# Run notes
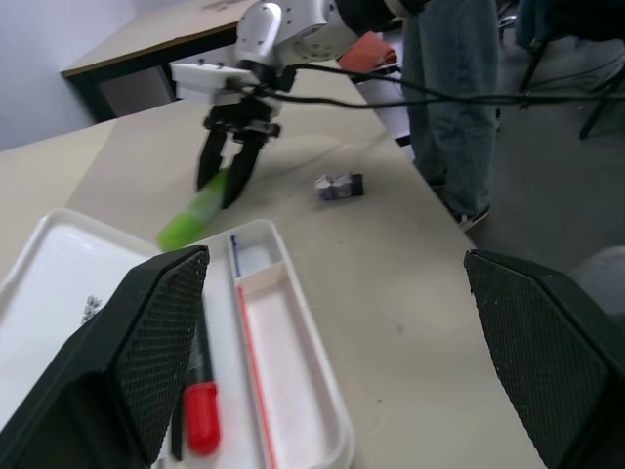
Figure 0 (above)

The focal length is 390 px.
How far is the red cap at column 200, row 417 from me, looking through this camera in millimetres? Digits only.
206

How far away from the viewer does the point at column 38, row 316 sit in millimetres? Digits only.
232

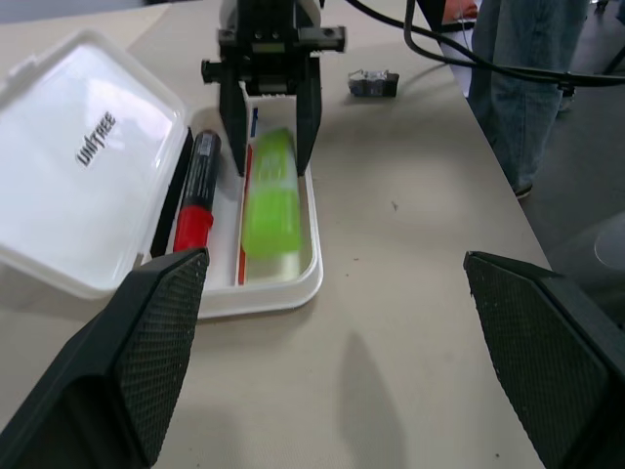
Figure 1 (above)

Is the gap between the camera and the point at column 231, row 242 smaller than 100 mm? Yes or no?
no

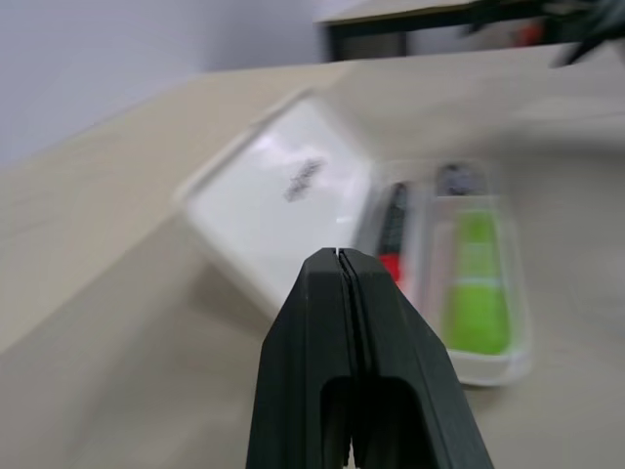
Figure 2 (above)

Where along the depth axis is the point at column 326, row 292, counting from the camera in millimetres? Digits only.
71

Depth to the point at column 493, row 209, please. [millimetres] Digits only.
271

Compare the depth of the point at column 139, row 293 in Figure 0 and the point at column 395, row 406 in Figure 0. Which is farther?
point at column 395, row 406 in Figure 0

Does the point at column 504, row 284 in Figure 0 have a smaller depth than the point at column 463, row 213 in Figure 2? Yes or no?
yes

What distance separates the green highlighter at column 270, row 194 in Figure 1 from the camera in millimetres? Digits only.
215

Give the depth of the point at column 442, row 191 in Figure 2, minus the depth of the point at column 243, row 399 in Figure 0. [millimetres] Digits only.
82

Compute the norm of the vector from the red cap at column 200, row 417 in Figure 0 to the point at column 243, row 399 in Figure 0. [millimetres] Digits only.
24

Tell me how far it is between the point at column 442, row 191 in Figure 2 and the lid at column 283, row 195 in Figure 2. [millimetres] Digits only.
139

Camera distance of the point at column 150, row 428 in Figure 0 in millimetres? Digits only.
67

